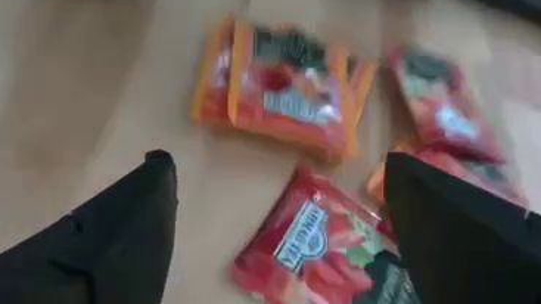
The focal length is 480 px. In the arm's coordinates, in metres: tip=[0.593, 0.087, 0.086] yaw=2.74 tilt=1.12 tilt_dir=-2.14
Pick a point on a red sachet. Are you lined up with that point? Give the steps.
Red sachet: pixel (330, 261)
Going straight down, the gripper lands at: (184, 300)
Error right in the image ≈ 0.059 m
Error up in the image ≈ 0.020 m
Image right, in the arm's axes = (cos(yaw), sin(yaw)) = (cos(2.74), sin(2.74)) = (-0.920, 0.391)
Image up, in the arm's axes = (-sin(yaw), cos(yaw)) = (-0.391, -0.920)
Move = error right × image right + error up × image up = 0.059 × (-0.920, 0.391) + 0.020 × (-0.391, -0.920) = (-0.062, 0.005) m
Target = tip + move = (0.593, 0.087) + (-0.062, 0.005) = (0.531, 0.092) m
Distance to move = √((-0.062)² + 0.005²) = 0.062 m
Lined up (within 0.02 m)? 0.062 ≥ 0.02, so no
